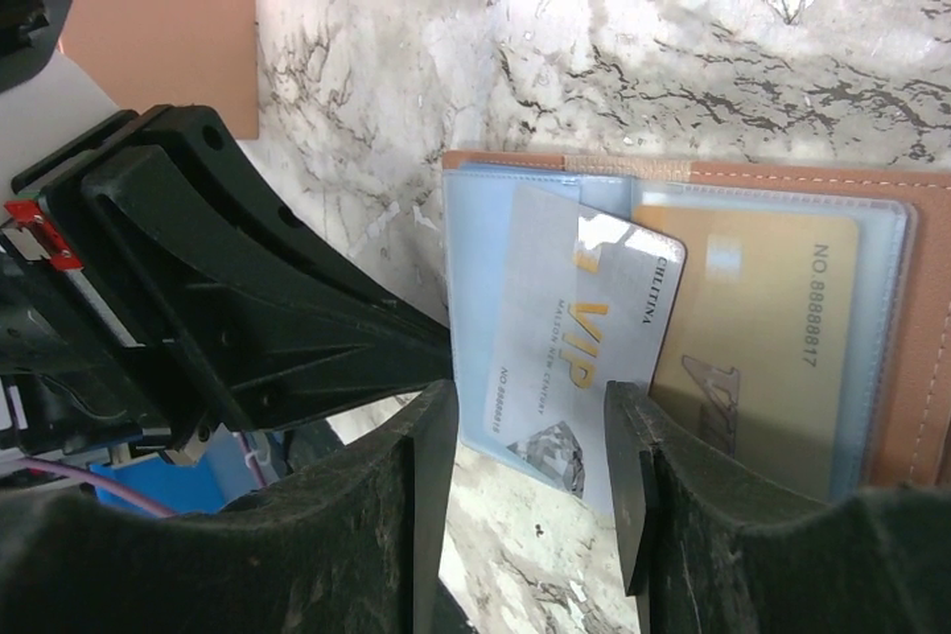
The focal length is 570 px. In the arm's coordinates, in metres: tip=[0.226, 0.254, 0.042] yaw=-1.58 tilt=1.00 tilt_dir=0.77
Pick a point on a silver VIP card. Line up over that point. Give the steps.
Silver VIP card: at (577, 344)
Spot straight below the gripper: (583, 375)
Offset right in the picture ~ -0.002 m
Offset up in the picture ~ 0.009 m
Picture right, in the arm's axes = (cos(yaw), sin(yaw)) = (cos(-1.58), sin(-1.58)) = (-0.009, -1.000)
Picture up, in the arm's axes = (-sin(yaw), cos(yaw)) = (1.000, -0.009)
Move = offset right * picture right + offset up * picture up = -0.002 * (-0.009, -1.000) + 0.009 * (1.000, -0.009) = (0.009, 0.002) m
New position = tip + move = (0.226, 0.254) + (0.009, 0.002) = (0.235, 0.256) m
Distance to move = sqrt(0.009**2 + 0.002**2) = 0.009 m
Lined up to begin with (within 0.02 m)? 0.009 < 0.02, so yes
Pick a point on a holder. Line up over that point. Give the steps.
Holder: at (946, 264)
Spot straight below the gripper: (583, 375)
Offset right in the picture ~ 0.081 m
Offset up in the picture ~ 0.039 m
Picture right, in the arm's axes = (cos(yaw), sin(yaw)) = (cos(-1.58), sin(-1.58)) = (-0.009, -1.000)
Picture up, in the arm's axes = (-sin(yaw), cos(yaw)) = (1.000, -0.009)
Move = offset right * picture right + offset up * picture up = 0.081 * (-0.009, -1.000) + 0.039 * (1.000, -0.009) = (0.038, -0.081) m
New position = tip + move = (0.226, 0.254) + (0.038, -0.081) = (0.264, 0.173) m
Distance to move = sqrt(0.038**2 + (-0.081)**2) = 0.089 m
Lined up to begin with (within 0.02 m)? 0.089 >= 0.02, so no
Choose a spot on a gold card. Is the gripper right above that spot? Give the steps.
Gold card: at (753, 349)
Spot straight below the gripper: (583, 375)
Offset right in the picture ~ 0.048 m
Offset up in the picture ~ 0.016 m
Picture right, in the arm's axes = (cos(yaw), sin(yaw)) = (cos(-1.58), sin(-1.58)) = (-0.009, -1.000)
Picture up, in the arm's axes = (-sin(yaw), cos(yaw)) = (1.000, -0.009)
Move = offset right * picture right + offset up * picture up = 0.048 * (-0.009, -1.000) + 0.016 * (1.000, -0.009) = (0.016, -0.048) m
New position = tip + move = (0.226, 0.254) + (0.016, -0.048) = (0.242, 0.206) m
Distance to move = sqrt(0.016**2 + (-0.048)**2) = 0.051 m
Lined up (within 0.02 m)? 0.051 >= 0.02, so no
